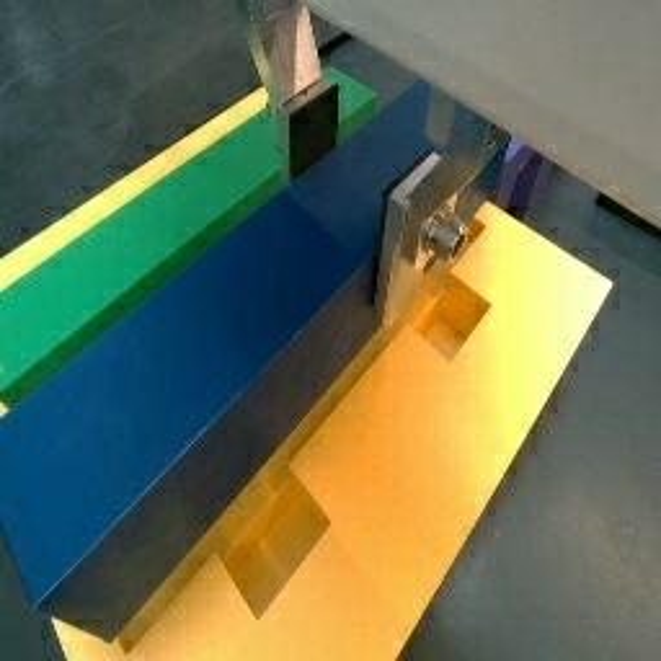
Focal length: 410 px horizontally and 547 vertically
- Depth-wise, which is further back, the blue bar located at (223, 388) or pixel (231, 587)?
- pixel (231, 587)
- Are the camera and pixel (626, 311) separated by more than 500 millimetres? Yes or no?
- no
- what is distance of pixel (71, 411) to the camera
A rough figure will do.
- 95 millimetres
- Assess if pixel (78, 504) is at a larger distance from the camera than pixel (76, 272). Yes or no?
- no
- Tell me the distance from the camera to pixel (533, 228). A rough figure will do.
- 282 millimetres
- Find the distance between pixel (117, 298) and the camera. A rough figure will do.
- 156 millimetres
